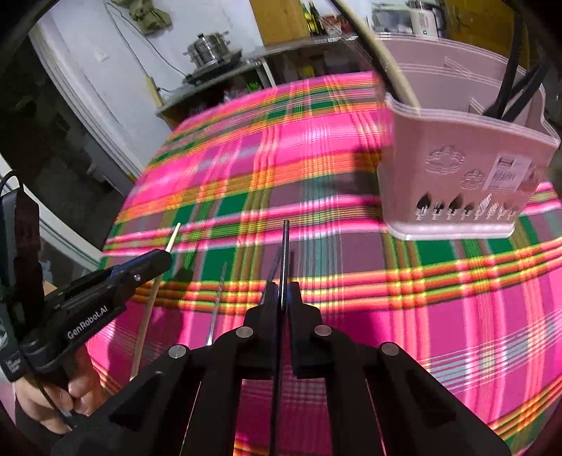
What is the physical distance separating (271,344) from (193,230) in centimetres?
20.7

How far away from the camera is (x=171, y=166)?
14.78 inches

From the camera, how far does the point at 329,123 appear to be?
0.907 feet

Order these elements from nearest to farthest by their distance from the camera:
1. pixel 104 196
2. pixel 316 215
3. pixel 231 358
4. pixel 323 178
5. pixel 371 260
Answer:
1. pixel 231 358
2. pixel 371 260
3. pixel 316 215
4. pixel 323 178
5. pixel 104 196

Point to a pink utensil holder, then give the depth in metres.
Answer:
(457,175), 0.098 metres

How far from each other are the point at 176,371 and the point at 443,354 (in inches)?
6.36

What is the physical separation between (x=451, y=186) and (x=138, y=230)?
39.3cm

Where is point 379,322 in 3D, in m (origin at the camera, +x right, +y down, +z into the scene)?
(0.070, 0.061, 0.134)

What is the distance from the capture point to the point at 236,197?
252 mm

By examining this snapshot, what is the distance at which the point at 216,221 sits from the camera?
24.2 cm

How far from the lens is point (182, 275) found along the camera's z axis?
21.8cm

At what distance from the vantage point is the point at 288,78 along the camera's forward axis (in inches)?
45.42

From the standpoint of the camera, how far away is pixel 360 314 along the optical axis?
0.14 meters

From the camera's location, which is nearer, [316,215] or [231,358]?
[231,358]

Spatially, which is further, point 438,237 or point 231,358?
point 438,237

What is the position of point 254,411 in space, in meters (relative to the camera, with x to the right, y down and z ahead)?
(-0.020, 0.135, 0.124)

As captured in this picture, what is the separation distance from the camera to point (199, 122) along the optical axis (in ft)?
1.57

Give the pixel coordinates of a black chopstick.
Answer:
[285, 253]

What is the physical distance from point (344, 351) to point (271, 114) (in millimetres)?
387
